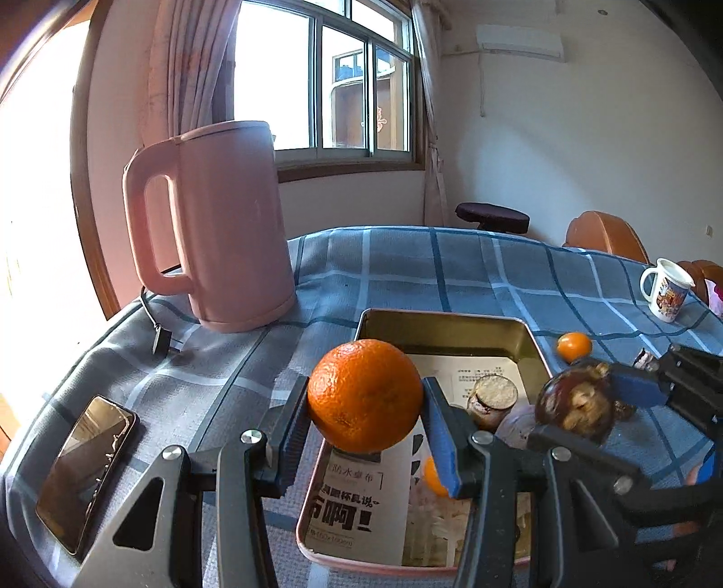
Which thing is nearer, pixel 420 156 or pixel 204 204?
pixel 204 204

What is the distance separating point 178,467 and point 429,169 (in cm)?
257.2

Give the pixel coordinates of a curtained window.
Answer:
[326, 76]

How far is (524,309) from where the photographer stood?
0.315 m

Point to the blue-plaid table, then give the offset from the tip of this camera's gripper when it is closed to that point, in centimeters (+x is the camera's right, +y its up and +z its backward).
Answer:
(406, 267), offset (6.0, 9.6, -25.1)

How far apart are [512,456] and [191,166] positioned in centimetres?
30.8

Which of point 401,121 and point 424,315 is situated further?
point 401,121

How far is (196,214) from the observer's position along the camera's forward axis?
8.93 inches

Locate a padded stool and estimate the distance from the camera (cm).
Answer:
(492, 217), 184.1 cm

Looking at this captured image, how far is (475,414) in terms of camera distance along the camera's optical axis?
0.172 meters

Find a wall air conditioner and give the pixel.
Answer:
(519, 43)

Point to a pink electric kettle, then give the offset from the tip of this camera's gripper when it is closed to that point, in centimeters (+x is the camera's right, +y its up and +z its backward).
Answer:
[225, 225], offset (-13.9, 12.1, -11.5)

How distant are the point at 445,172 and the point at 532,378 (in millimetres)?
2664

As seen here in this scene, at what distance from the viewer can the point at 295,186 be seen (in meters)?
1.179

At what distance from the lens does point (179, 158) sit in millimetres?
194

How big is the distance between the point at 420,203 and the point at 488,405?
239.8 centimetres

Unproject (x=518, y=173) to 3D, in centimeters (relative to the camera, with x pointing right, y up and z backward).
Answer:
(138.2, 123.3, -197.5)

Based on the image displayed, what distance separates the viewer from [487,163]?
2099 mm

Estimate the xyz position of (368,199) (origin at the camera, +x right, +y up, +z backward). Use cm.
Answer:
(2.6, 71.7, -168.0)

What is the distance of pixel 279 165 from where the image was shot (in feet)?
3.607

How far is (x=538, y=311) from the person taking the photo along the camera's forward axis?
31.0 centimetres

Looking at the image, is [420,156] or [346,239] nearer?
[346,239]
